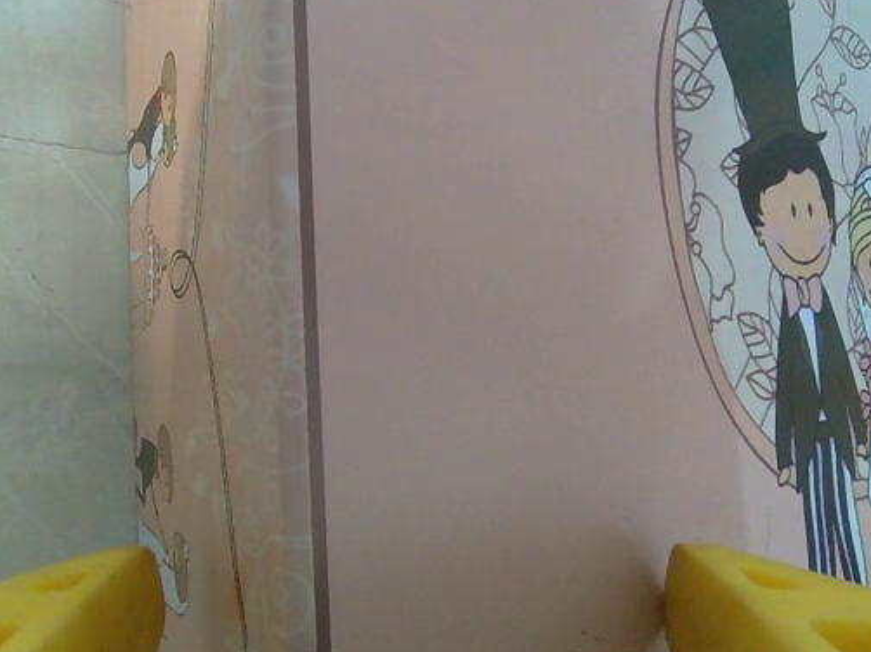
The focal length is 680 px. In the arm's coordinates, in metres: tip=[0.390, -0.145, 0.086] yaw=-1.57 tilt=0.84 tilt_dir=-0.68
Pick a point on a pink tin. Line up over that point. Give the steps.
Pink tin: at (519, 344)
Where the gripper would land: (410, 584)
Gap right in the image ≈ 0.003 m
Gap up in the image ≈ 0.031 m
Image right, in the arm's axes = (cos(yaw), sin(yaw)) = (cos(-1.57), sin(-1.57)) = (0.001, -1.000)
Image up, in the arm's axes = (-sin(yaw), cos(yaw)) = (1.000, 0.001)
Move = gap right × image right + gap up × image up = 0.003 × (0.001, -1.000) + 0.031 × (1.000, 0.001) = (0.031, -0.003) m
Target = tip + move = (0.390, -0.145) + (0.031, -0.003) = (0.421, -0.148) m
Distance to move = √(0.031² + (-0.003)²) = 0.031 m
Lined up before the move (within 0.02 m)? 0.031 ≥ 0.02, so no
